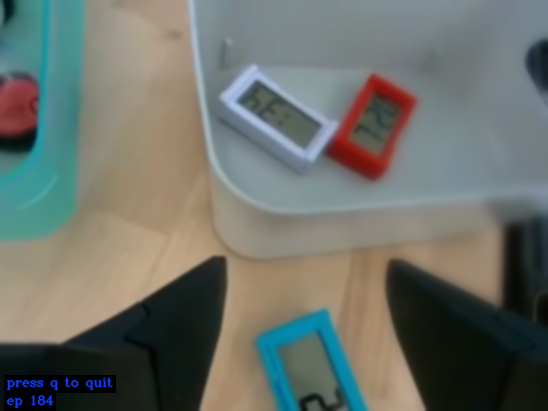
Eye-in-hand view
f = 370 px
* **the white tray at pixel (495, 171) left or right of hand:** Right.
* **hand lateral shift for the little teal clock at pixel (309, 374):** 7 mm to the right.
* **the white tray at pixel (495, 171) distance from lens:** 236 mm.
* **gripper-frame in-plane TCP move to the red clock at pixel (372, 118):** 52 mm to the right, 31 mm up.
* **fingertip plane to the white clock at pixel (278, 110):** 121 mm.
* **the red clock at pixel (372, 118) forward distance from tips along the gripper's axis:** 134 mm.
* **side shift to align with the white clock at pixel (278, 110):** 6 mm to the left.
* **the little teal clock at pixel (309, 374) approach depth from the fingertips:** 31 mm.
